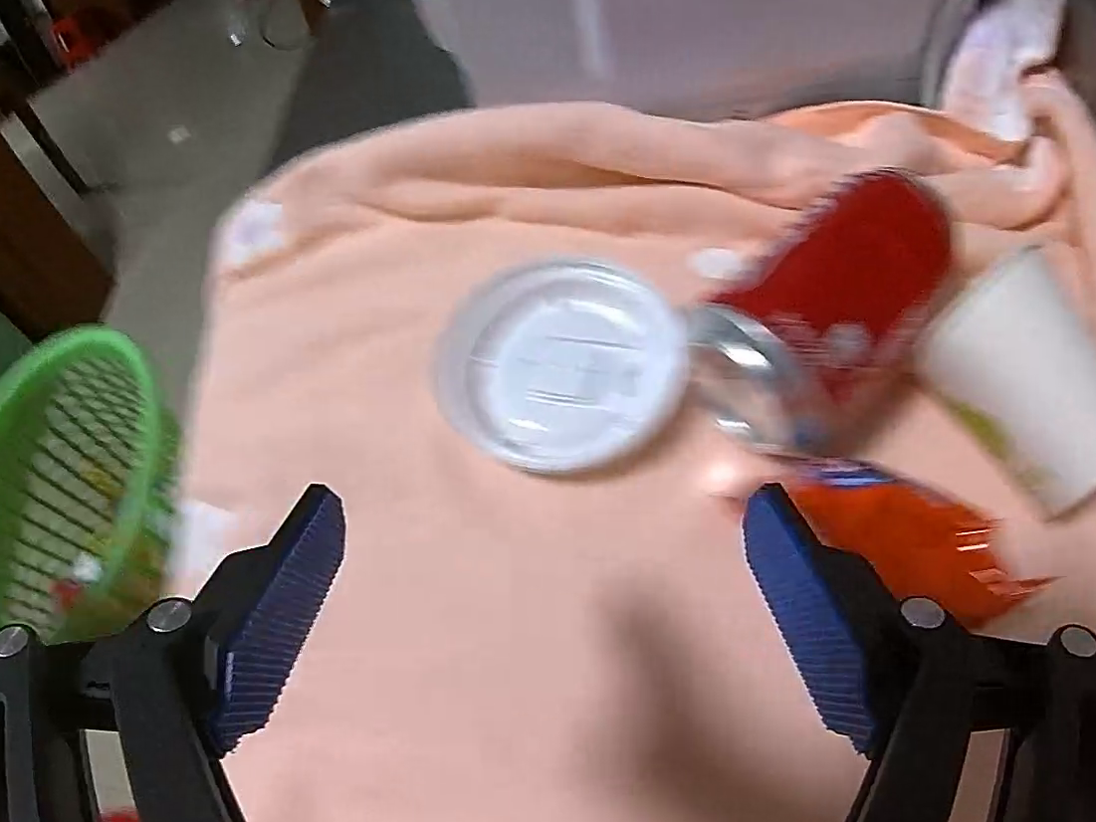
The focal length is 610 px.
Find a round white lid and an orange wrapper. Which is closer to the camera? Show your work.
Round white lid: at (565, 365), depth ≈ 24.3 cm
Orange wrapper: at (911, 548), depth ≈ 12.8 cm
Depths: 12.8 < 24.3
Closer to the camera: orange wrapper
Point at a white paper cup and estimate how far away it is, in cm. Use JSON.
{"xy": [1028, 381], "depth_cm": 15.3}
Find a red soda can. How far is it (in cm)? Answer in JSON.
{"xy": [831, 291], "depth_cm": 17.5}
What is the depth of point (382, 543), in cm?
21.6
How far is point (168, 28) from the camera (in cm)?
338.9
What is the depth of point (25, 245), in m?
1.24
